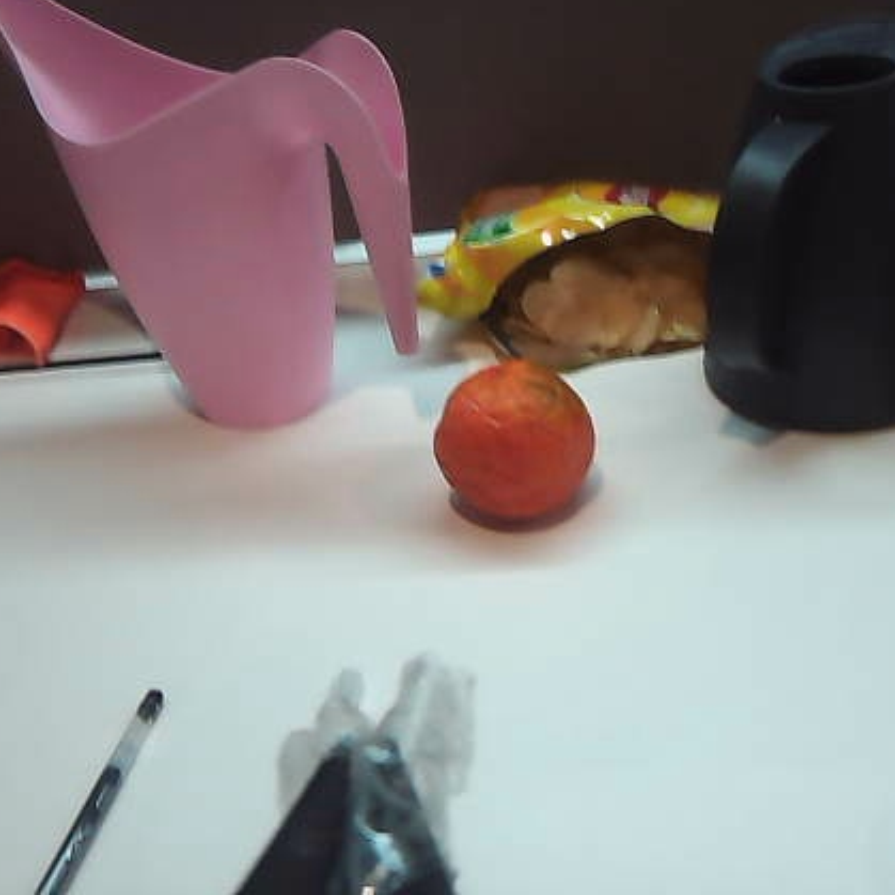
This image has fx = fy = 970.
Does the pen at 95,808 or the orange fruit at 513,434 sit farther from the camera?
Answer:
the orange fruit
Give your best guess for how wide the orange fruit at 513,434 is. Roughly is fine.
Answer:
0.07 m
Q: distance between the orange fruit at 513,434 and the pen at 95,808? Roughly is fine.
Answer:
0.22 m
